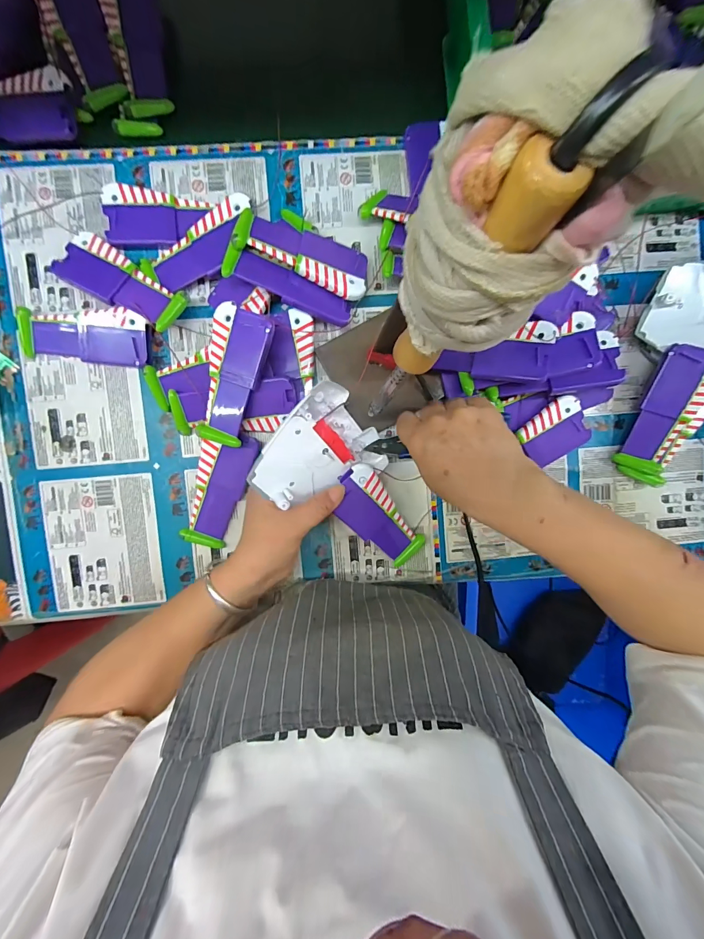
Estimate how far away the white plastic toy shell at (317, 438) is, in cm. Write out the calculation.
Edge pixels: (269, 500), (373, 427)
Real size ≈ 11.2 cm
Apparent size = √((373 − 269)² + (500 − 427)²) = 127 px
Focal length ≈ 370 px
Depth = focal length × real size ÷ apparent size = 370 × 11.2 ÷ 127 = 32.6 cm
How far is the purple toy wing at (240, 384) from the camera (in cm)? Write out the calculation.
Edge pixels: (252, 312), (218, 443)
Real size ≈ 12.2 cm
Apparent size = √((252 − 218)² + (443 − 312)²) = 135 px
Depth = focal length × real size ÷ apparent size = 370 × 12.2 ÷ 135 = 33.4 cm
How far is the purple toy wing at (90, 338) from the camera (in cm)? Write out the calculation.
Edge pixels: (17, 336), (148, 338)
Real size ≈ 12.3 cm
Apparent size = √((148 − 17)² + (338 − 336)²) = 131 px
Depth = focal length × real size ÷ apparent size = 370 × 12.3 ÷ 131 = 34.7 cm
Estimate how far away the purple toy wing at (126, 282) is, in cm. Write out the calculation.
Edge pixels: (65, 247), (178, 318)
Real size ≈ 12.5 cm
Apparent size = √((178 − 65)² + (318 − 247)²) = 133 px
Depth = focal length × real size ÷ apparent size = 370 × 12.5 ÷ 133 = 34.8 cm
